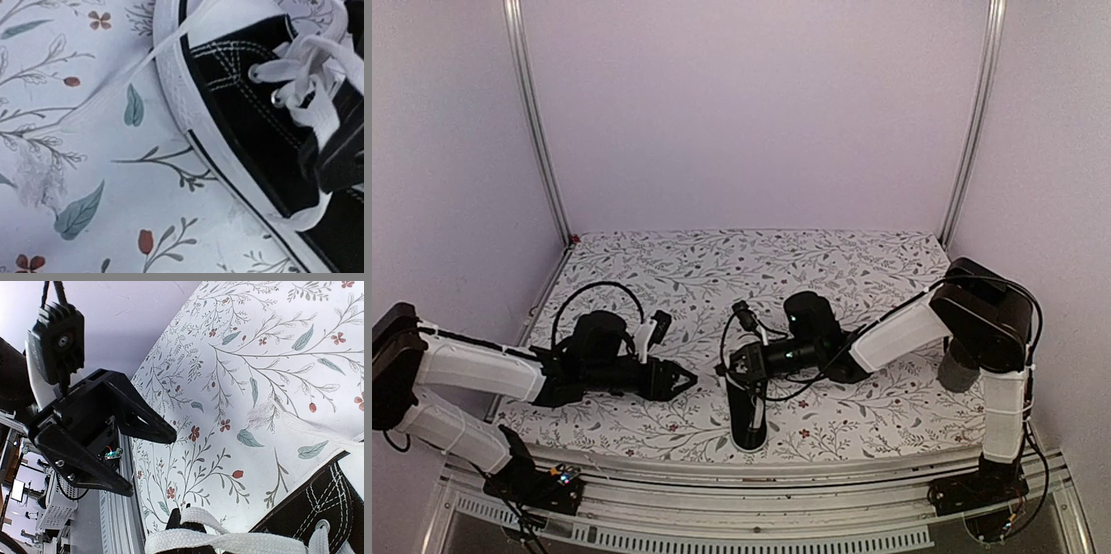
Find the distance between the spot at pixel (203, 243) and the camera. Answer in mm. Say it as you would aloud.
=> One hundred seventy-two millimetres
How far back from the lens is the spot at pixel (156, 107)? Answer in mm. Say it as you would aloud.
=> One hundred eighty-seven millimetres
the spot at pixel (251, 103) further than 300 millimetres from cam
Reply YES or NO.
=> NO
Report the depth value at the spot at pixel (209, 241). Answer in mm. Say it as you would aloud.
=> One hundred seventy-three millimetres
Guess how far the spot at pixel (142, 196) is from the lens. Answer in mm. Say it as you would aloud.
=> One hundred sixty-eight millimetres
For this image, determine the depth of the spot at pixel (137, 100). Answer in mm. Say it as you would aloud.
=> One hundred eighty-four millimetres
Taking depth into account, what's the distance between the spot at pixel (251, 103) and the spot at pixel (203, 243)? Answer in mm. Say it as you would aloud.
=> Seventy-three millimetres
